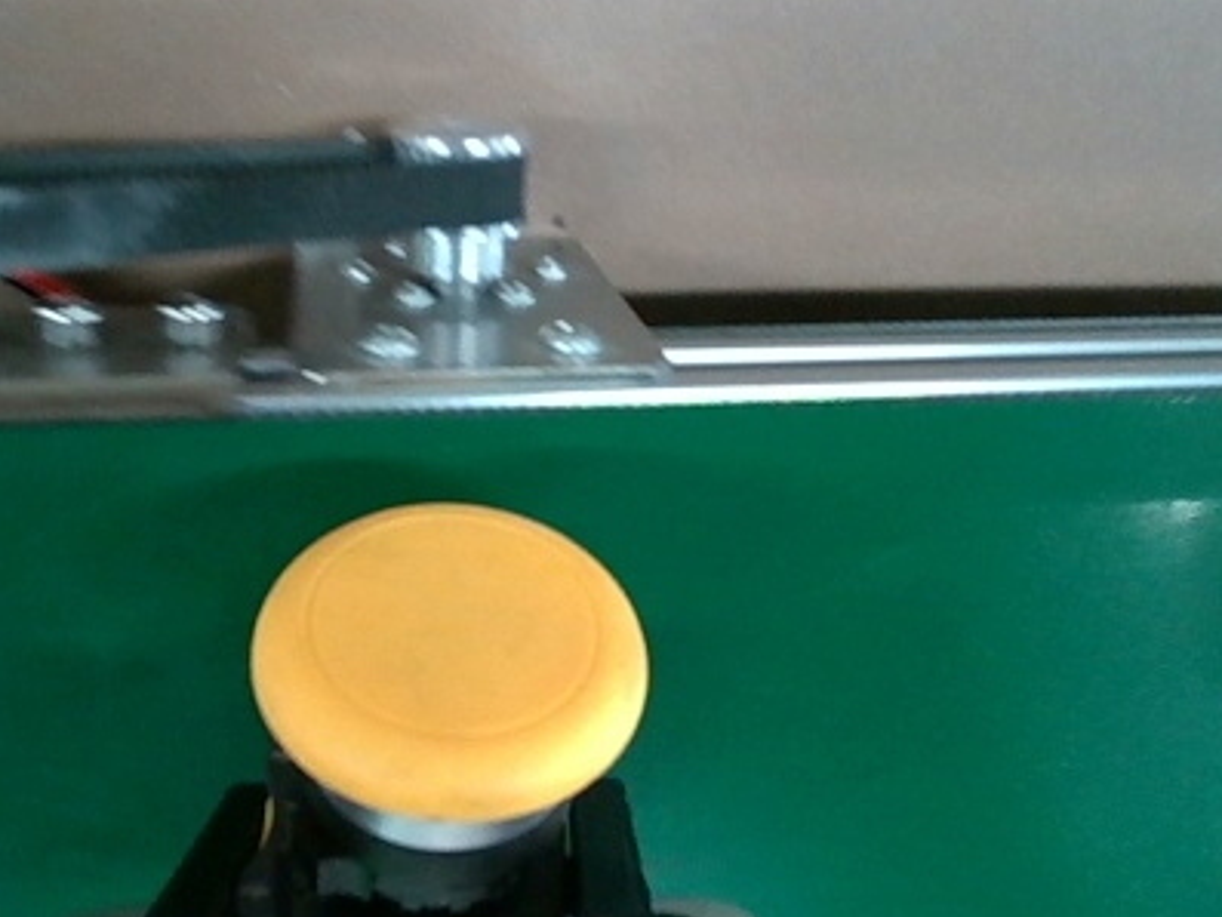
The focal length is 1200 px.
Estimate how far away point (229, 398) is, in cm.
14.7
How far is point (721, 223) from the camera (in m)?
0.22
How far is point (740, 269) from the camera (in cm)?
22.6
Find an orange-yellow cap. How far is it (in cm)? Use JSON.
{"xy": [444, 663], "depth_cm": 12.1}
